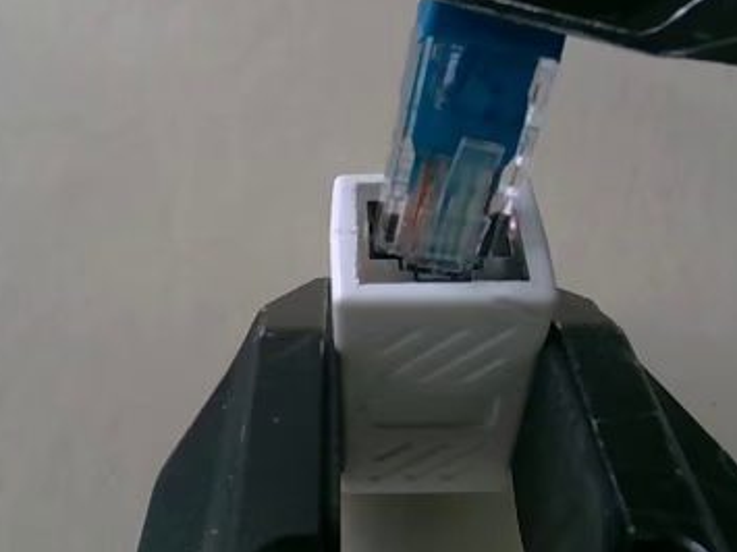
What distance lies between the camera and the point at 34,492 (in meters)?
0.096

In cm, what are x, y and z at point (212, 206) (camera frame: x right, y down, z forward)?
(-2.2, -1.0, 11.6)

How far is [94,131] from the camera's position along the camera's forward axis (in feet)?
0.392

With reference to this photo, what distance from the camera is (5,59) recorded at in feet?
0.405

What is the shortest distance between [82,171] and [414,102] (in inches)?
2.52

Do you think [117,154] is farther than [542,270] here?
Yes

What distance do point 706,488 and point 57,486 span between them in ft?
0.235

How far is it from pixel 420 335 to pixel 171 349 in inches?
1.59

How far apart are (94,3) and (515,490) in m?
0.100

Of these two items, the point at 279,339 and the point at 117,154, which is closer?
the point at 279,339

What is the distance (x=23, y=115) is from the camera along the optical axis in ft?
0.391

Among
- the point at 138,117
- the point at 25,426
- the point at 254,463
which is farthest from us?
the point at 138,117

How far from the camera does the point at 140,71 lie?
12.5cm

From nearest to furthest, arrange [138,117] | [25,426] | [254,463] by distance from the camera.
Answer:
[254,463]
[25,426]
[138,117]

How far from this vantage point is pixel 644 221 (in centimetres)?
12.0

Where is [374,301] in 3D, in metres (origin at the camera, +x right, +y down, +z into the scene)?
(0.000, 0.002, 0.077)

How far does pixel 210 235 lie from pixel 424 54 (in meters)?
0.055

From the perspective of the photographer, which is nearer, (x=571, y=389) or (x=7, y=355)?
(x=571, y=389)

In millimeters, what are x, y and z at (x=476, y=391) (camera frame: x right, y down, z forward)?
(11, 12, 83)

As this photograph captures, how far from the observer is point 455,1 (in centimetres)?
6.3

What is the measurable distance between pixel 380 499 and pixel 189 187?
0.170 ft

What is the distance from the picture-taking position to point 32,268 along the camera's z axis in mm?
109

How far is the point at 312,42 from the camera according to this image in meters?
0.132
